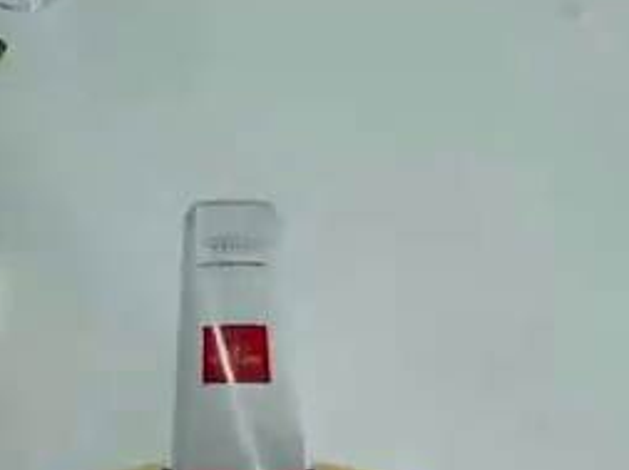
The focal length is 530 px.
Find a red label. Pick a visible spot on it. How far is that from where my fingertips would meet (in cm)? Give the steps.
Where the fingertips would meet: at (284, 456), depth: about 12.8 cm
Red label: at (232, 349), depth: about 11.8 cm
Forward = object depth - fingertip depth = 11.8 - 12.8 = -1.0 cm
Right of the fingertips: about -1.3 cm
Down from the fingertips: about -3.1 cm
Straight-line distance = sqrt(forward^2 + right^2 + down^2) = sqrt((-1.0)^2 + (-1.3)^2 + (-3.1)^2) = 3.5 cm
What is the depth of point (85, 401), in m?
0.178
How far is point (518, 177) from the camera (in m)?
0.245
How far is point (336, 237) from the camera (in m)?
0.221
